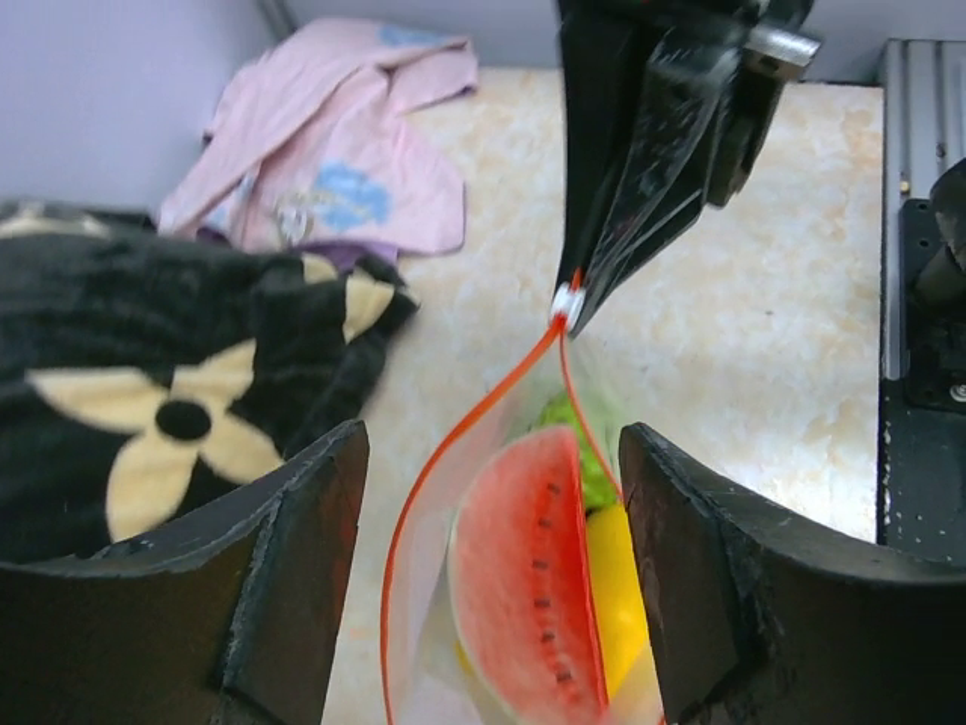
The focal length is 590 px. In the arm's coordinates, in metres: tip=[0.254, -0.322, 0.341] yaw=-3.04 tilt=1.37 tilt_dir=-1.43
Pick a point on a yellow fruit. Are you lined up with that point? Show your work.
Yellow fruit: at (619, 603)
Spot straight below the gripper: (591, 597)
Gap right in the picture ≈ 0.022 m
Gap up in the picture ≈ -0.017 m
Picture right, in the arm's axes = (cos(yaw), sin(yaw)) = (cos(-3.04), sin(-3.04)) = (-0.995, -0.101)
Picture up, in the arm's axes = (-sin(yaw), cos(yaw)) = (0.101, -0.995)
Move = gap right × picture right + gap up × picture up = 0.022 × (-0.995, -0.101) + (-0.017) × (0.101, -0.995) = (-0.024, 0.015) m
Goal = tip + move = (0.254, -0.322) + (-0.024, 0.015) = (0.230, -0.307) m
Distance to move = √((-0.024)² + 0.015²) = 0.028 m
Lined up (within 0.02 m)? 0.028 ≥ 0.02, so no
